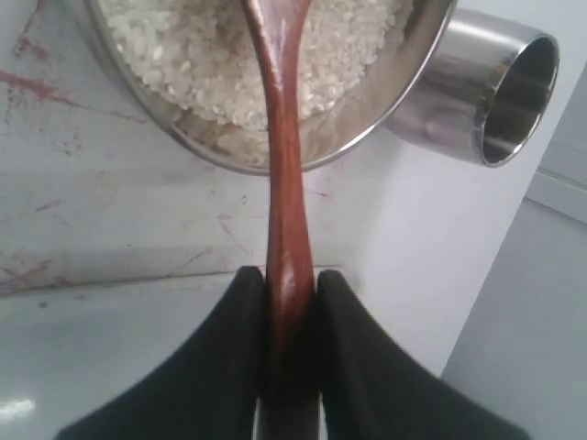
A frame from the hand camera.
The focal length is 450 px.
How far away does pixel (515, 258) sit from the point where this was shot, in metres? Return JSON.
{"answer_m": 0.931}

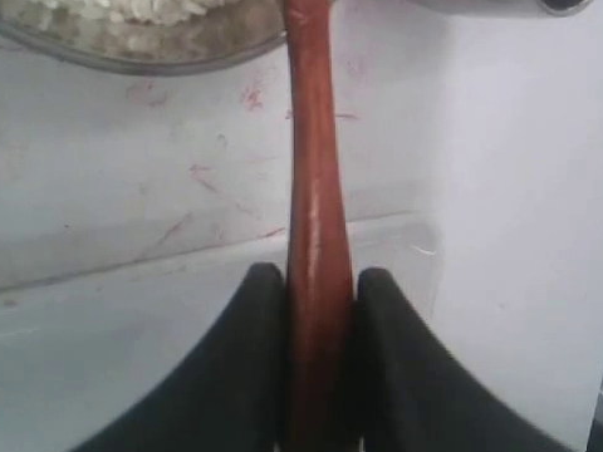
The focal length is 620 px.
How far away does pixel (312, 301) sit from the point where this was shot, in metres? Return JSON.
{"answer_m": 0.106}

